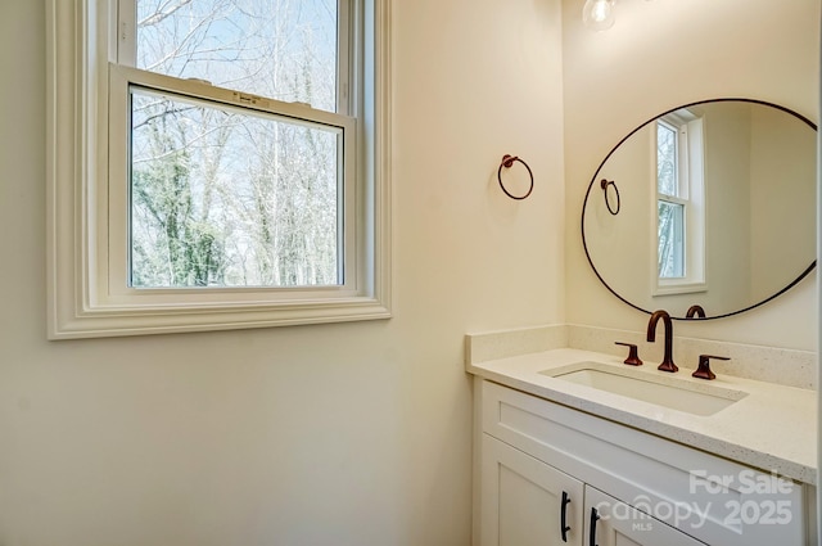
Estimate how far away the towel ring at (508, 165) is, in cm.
148.2
